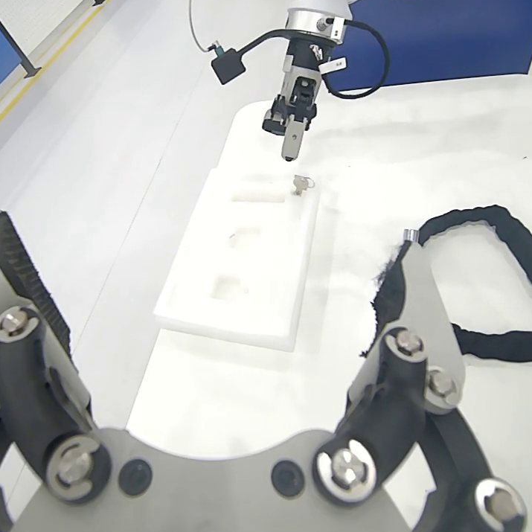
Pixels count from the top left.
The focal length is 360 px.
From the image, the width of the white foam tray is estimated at 20.4 centimeters.
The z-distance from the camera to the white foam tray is 53.3 centimeters.
